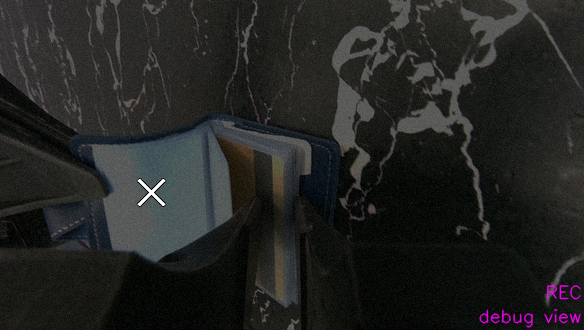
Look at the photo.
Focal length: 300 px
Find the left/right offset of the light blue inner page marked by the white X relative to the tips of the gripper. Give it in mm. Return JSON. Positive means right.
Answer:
{"right_mm": -60}
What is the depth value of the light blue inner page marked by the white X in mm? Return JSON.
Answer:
{"result_mm": 142}
